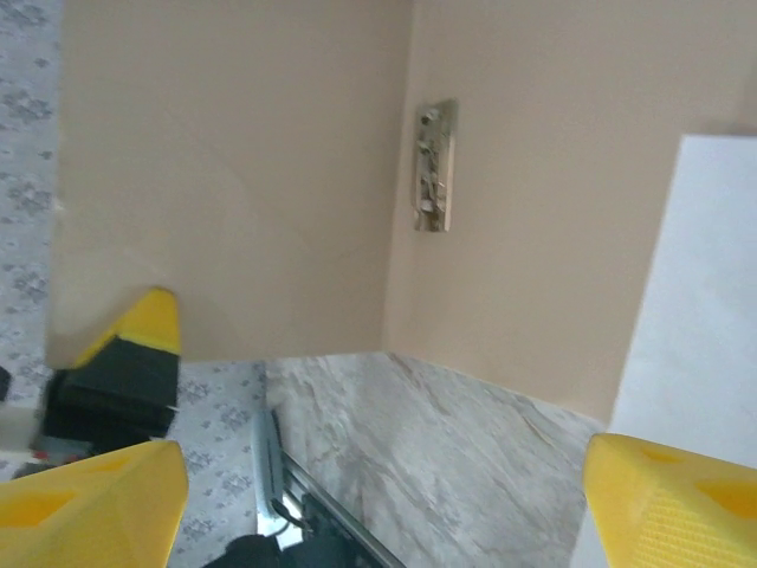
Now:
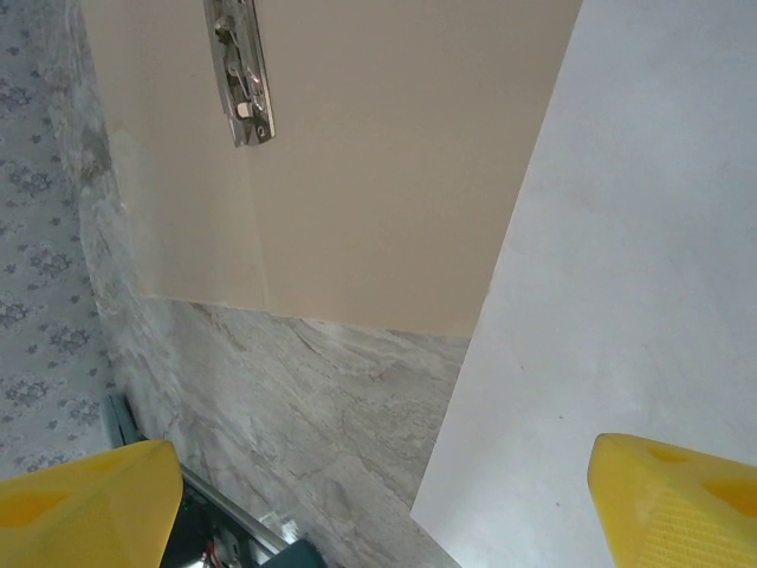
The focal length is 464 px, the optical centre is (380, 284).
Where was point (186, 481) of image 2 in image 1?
[329, 509]
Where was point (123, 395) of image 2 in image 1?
[272, 411]
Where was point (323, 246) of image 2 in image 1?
[584, 350]
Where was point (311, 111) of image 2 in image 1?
[602, 229]
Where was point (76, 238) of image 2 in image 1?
hidden
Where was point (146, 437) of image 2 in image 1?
[289, 456]
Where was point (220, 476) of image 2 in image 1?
[377, 519]
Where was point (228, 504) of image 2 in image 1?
[380, 548]
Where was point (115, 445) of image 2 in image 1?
[262, 458]
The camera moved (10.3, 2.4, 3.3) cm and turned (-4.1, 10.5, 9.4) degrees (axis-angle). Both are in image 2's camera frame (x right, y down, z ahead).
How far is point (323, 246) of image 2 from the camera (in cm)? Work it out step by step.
In image 1: (584, 350)
Lens distortion: small
With the camera's turn undone = (584, 350) rotated by (4.1, -10.5, -9.4) degrees = (493, 288)
Parallax in x = 493 - 323 = 170 px
Pixels from centre = 493 - 380 = 113 px
Depth = (focal length × move right - pixels from centre × move ahead) / parallax = (464 × 10.3 - 113 × 3.3) / 170 = (4779.2 - 372.9) / 170 = 4406.3 / 170 = 25.9 cm
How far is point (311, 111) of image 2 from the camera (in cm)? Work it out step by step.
In image 1: (602, 229)
Lens distortion: small
With the camera's turn undone = (602, 229) rotated by (4.1, -10.5, -9.4) degrees = (494, 173)
Parallax in x = 494 - 311 = 183 px
Pixels from centre = 494 - 380 = 114 px
Depth = (focal length × move right - pixels from centre × move ahead) / parallax = (464 × 10.3 - 114 × 3.3) / 183 = (4779.2 - 376.2) / 183 = 4403 / 183 = 24.1 cm
